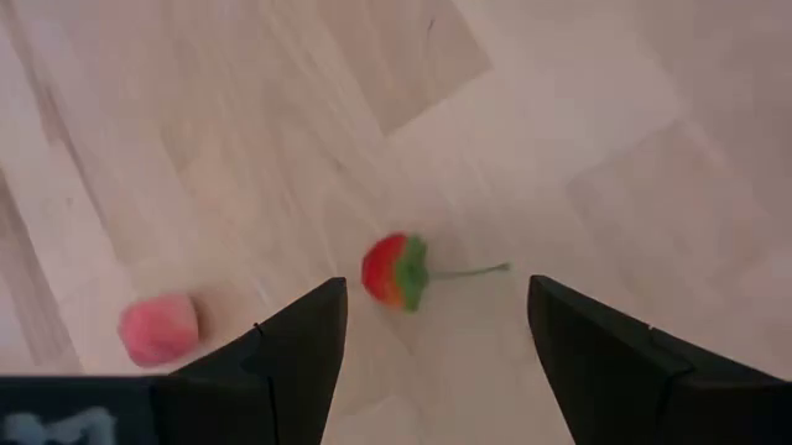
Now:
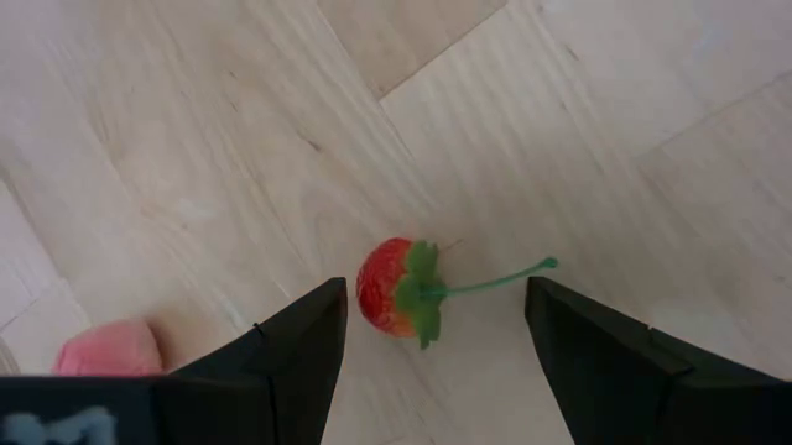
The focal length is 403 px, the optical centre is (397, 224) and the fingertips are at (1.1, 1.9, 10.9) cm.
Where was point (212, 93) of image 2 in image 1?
[262, 124]
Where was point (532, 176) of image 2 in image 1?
[496, 196]
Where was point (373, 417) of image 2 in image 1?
[366, 375]
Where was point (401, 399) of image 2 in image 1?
[389, 361]
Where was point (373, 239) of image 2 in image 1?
[377, 235]
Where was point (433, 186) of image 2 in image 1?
[425, 200]
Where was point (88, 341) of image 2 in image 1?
[134, 314]
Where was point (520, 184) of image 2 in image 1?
[487, 202]
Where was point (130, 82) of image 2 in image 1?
[199, 112]
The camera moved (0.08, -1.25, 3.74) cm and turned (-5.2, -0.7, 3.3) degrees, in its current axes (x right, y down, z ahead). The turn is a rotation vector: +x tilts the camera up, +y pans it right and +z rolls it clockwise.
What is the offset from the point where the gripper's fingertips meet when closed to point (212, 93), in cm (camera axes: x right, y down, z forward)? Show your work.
Match in image 1: (262, 124)
Lens distortion: small
Corrected for the turn = (262, 124) rotated by (5.2, 0.7, -3.3) degrees = (257, 93)
Parallax in x = 257 - 212 = 45 px
Pixels from centre = 257 - 397 = -140 px
Depth = (focal length · move right - pixels from centre · move ahead) / parallax = (403 · 0.08 - (-140) · 3.74) / 45 = (32.24 - (-523.6)) / 45 = 555.84 / 45 = 12.4 cm
Right of the camera = (x - centre x) · depth / focal length = (212 - 397) · 12.4 / 403 = -5.7 cm
Down from the camera = (y - centre y) · depth / focal length = (93 - 224) · 12.4 / 403 = -4.0 cm
From the fingertips = (right, down, depth) - fingertips = (-5.7, -4.0, 12.4) - (1.1, 1.9, 10.9) = (-6.8, -5.9, 1.5) cm
Between the fingers? no
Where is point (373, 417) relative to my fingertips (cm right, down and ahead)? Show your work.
Match in image 1: (366, 375)
Lens distortion: small
Corrected for the turn = (366, 375) rotated by (5.2, 0.7, -3.3) degrees = (379, 336)
Parallax in y = 336 - 417 = -81 px
Pixels from centre = 336 - 224 = 112 px
Depth = (focal length · move down - pixels from centre · move ahead) / parallax = (403 · (-1.25) - 112 · 3.74) / (-81) = (-503.75 - 418.88) / (-81) = -922.63 / (-81) = 11.4 cm
Right of the camera = (x - centre x) · depth / focal length = (373 - 397) · 11.4 / 403 = -0.7 cm
Down from the camera = (y - centre y) · depth / focal length = (417 - 224) · 11.4 / 403 = 5.5 cm
From the fingertips = (right, down, depth) - fingertips = (-0.7, 5.5, 11.4) - (1.1, 1.9, 10.9) = (-1.8, 3.6, 0.5) cm
Between the fingers? no
